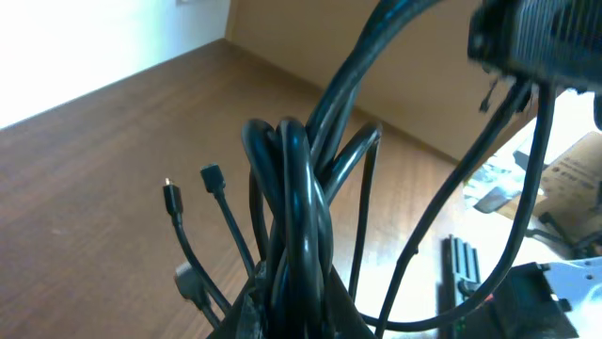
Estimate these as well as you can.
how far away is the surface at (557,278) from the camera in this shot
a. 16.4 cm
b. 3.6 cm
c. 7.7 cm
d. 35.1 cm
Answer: d
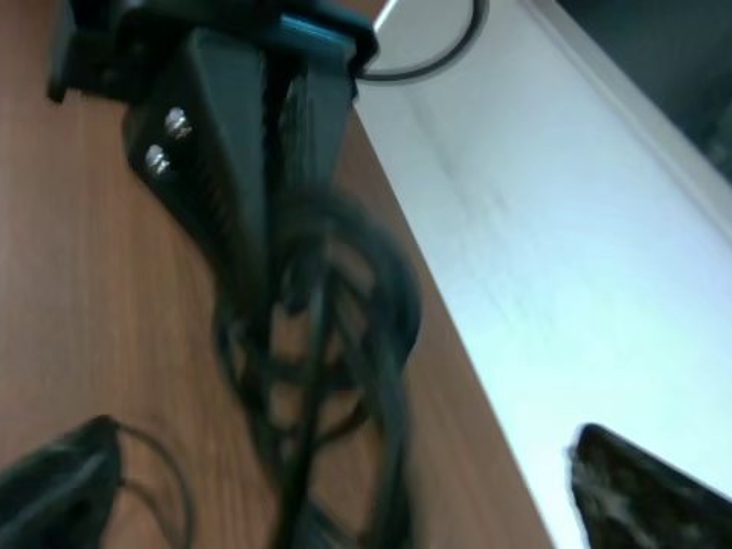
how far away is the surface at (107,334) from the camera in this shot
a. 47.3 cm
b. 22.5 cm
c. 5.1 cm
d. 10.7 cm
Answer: a
